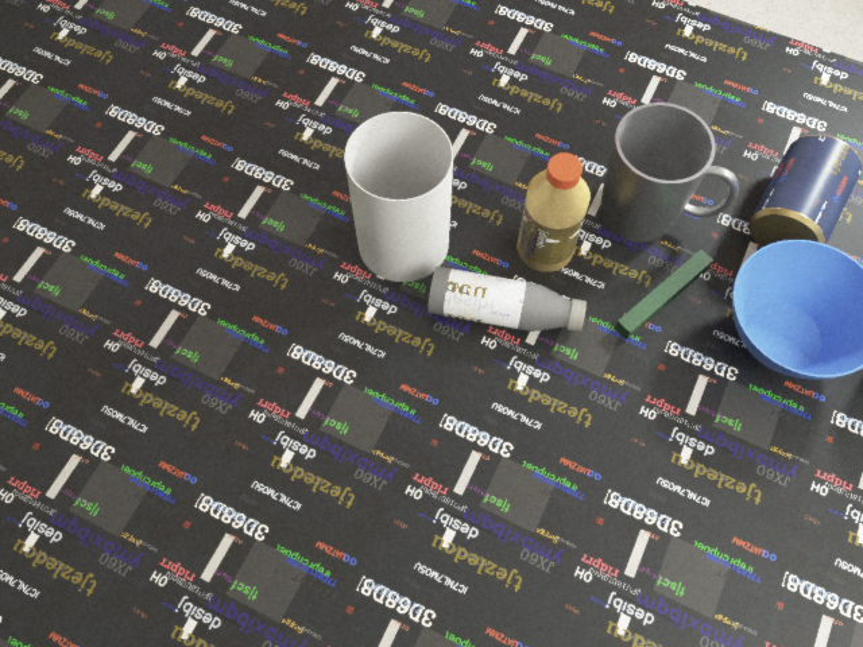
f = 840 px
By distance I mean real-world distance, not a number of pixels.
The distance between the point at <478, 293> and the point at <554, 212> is 4.1 inches.
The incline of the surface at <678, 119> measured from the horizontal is 89°.
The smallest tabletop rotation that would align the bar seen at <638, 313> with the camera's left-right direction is 41°.
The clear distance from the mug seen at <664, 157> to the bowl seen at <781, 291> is 2.2 inches.
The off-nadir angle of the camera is 25°.
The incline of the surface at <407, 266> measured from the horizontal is 90°.
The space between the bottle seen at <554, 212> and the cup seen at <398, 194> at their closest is 2.7 inches.
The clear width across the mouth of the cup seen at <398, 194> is 3.6 inches.
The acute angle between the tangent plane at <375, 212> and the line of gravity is 0°.
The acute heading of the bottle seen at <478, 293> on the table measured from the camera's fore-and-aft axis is 79°.
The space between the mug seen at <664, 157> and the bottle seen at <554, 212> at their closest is 1.3 inches.
